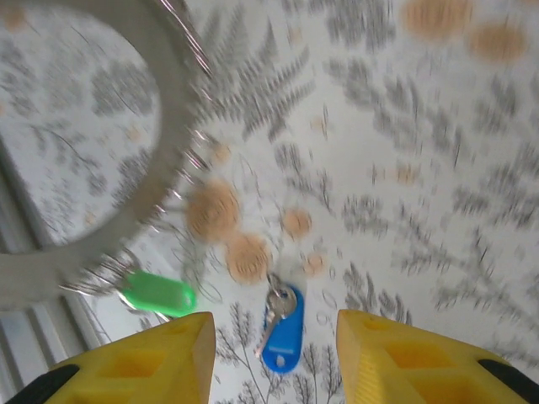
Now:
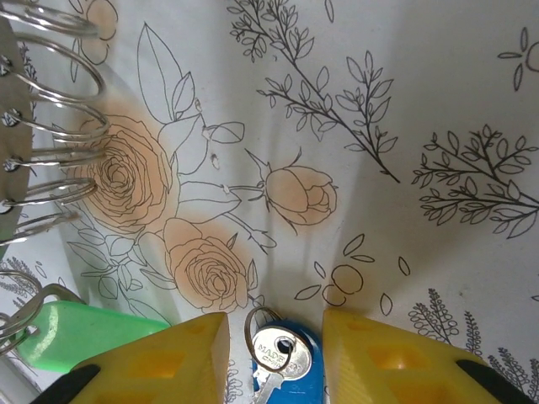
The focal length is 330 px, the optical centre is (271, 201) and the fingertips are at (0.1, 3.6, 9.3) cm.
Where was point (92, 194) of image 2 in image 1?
[196, 223]
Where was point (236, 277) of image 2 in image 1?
[262, 263]
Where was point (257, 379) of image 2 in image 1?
[266, 320]
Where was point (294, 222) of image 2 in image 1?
[293, 235]
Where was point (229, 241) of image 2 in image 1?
[261, 244]
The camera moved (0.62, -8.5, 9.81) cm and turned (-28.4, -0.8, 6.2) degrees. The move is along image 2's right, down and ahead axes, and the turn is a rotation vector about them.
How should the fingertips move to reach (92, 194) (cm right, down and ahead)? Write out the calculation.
Same point in image 1: (196, 223)
Lens distortion: small
Without the rotation = (196, 223) rotated by (28.4, 0.8, -6.2) degrees = (188, 60)
Parallax in y = 60 − 194 = -134 px
Pixels from centre = 60 − 201 = -141 px
Depth = (focal length × move down − pixels from centre × move ahead) / parallax = (330 × (-8.5) − (-141) × 9.81) / (-134) = (-2805 − (-1383.21)) / (-134) = -1421.79 / (-134) = 10.6 cm
Right of the camera = (x − centre x) × depth / focal length = (92 − 271) × 10.6 / 330 = -5.7 cm
Down from the camera = (y − centre y) × depth / focal length = (194 − 201) × 10.6 / 330 = -0.2 cm
Offset = (right, down, depth) − fingertips = (-5.7, -0.2, 10.6) − (0.1, 3.6, 9.3) = (-5.8, -3.8, 1.3) cm
Is that point where the fingertips would close? no
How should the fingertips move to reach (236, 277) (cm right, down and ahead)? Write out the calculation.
Same point in image 1: (262, 263)
Lens distortion: small
Without the rotation = (262, 263) rotated by (28.4, 0.8, -6.2) degrees = (264, 96)
Parallax in y = 96 − 277 = -181 px
Pixels from centre = 96 − 201 = -105 px
Depth = (focal length × move down − pixels from centre × move ahead) / parallax = (330 × (-8.5) − (-105) × 9.81) / (-181) = (-2805 − (-1030.05)) / (-181) = -1774.95 / (-181) = 9.8 cm
Right of the camera = (x − centre x) × depth / focal length = (236 − 271) × 9.8 / 330 = -1.0 cm
Down from the camera = (y − centre y) × depth / focal length = (277 − 201) × 9.8 / 330 = 2.3 cm
Offset = (right, down, depth) − fingertips = (-1.0, 2.3, 9.8) − (0.1, 3.6, 9.3) = (-1.1, -1.3, 0.5) cm
Is that point where the fingertips would close? maybe
